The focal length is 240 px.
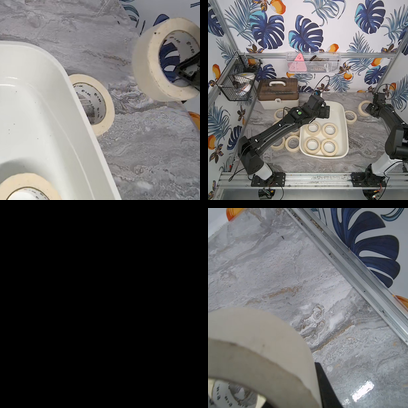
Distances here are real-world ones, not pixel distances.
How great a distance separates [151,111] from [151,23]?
0.891 ft

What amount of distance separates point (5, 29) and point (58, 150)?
25.9 centimetres

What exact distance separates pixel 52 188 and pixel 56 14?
1.247 ft

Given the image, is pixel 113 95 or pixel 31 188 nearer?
pixel 31 188

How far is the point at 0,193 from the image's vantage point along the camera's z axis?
0.971 feet

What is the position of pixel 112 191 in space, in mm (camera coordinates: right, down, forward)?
(13, 114, 334)

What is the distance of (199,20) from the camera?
2.135ft

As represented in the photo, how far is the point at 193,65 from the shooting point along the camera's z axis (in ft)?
1.38

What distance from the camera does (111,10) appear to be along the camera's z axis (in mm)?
667

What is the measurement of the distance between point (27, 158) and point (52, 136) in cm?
5.8

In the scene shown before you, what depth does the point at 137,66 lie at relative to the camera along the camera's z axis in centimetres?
40.4

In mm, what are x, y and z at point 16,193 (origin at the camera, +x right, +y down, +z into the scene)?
(-126, 135, 343)

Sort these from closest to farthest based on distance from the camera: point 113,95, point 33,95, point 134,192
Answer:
point 33,95, point 134,192, point 113,95

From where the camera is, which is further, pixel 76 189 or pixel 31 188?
pixel 76 189

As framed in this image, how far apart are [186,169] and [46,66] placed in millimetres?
347

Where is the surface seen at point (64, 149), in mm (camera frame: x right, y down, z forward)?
(-60, 78, 397)

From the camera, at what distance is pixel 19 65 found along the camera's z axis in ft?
1.26

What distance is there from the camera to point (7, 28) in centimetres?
46.8

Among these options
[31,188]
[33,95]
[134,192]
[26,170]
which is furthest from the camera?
[134,192]

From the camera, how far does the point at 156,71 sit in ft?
1.27

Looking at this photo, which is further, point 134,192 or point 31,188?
point 134,192

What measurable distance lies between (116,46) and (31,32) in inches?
8.40

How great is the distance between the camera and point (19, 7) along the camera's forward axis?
510mm
